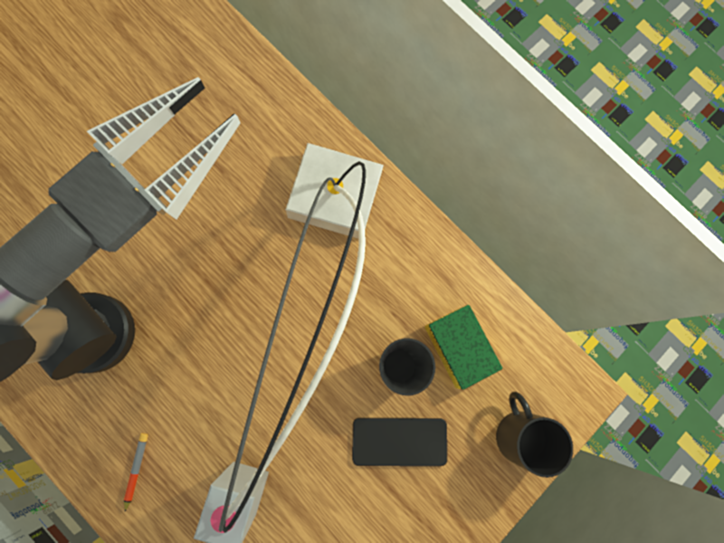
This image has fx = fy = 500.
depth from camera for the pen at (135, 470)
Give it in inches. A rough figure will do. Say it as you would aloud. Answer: Twenty-eight inches.
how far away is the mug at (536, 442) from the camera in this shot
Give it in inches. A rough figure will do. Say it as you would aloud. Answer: Thirty inches.
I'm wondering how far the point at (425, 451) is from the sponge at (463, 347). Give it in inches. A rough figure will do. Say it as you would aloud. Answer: Six inches.
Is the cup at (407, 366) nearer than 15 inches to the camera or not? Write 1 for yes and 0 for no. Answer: 0
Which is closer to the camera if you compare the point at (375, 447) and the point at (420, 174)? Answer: The point at (375, 447).
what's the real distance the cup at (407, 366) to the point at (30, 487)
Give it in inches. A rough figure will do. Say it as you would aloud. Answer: Twenty-eight inches.
